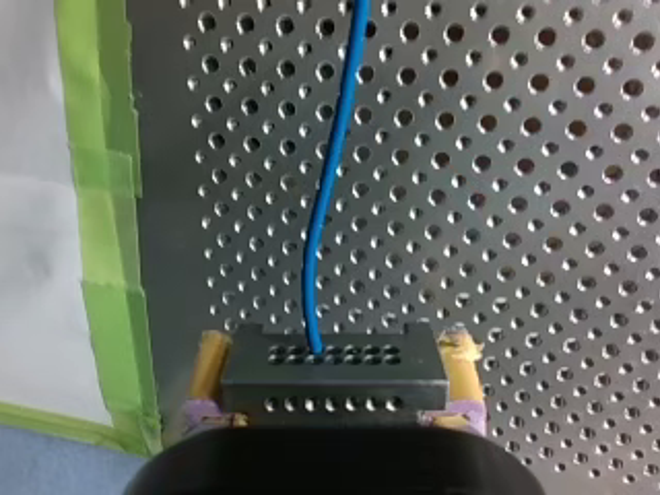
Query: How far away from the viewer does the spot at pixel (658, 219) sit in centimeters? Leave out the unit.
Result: 30.1
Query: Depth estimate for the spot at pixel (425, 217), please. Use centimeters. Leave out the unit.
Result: 32.8
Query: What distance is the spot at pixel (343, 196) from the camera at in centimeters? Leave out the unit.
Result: 33.3
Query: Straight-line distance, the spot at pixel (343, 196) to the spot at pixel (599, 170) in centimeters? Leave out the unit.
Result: 12.6
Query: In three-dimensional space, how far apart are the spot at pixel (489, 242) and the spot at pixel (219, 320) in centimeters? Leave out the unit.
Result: 17.3
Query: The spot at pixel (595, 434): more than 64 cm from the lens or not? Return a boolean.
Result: false
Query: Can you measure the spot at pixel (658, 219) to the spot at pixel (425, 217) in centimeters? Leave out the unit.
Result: 11.1
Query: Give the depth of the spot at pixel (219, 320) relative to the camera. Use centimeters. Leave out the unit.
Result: 38.9
